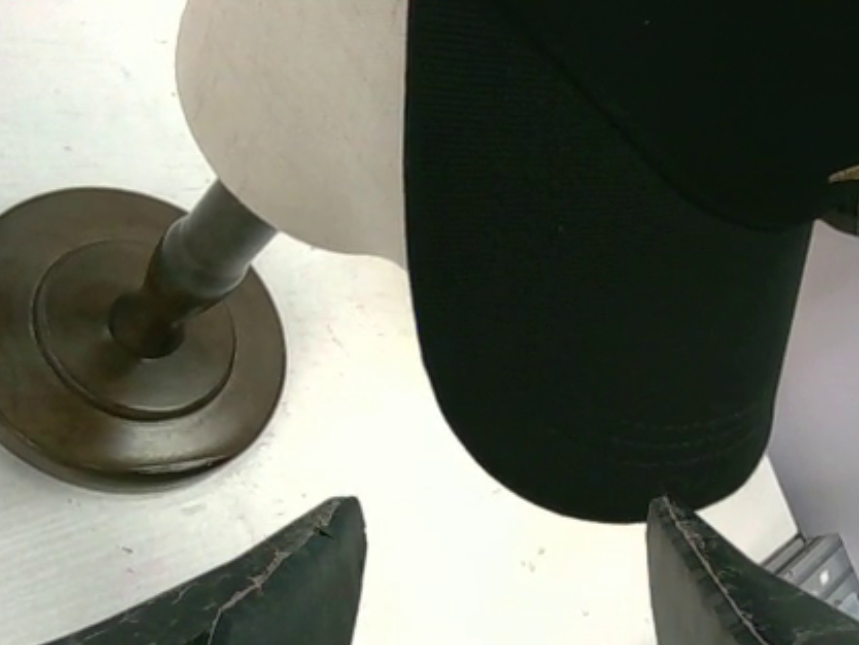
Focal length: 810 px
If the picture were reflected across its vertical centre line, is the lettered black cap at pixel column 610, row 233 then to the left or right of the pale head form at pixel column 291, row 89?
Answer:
left
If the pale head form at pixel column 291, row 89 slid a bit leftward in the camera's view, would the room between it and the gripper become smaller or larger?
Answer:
larger
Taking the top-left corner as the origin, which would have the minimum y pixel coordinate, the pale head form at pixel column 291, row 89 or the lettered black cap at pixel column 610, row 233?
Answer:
the pale head form
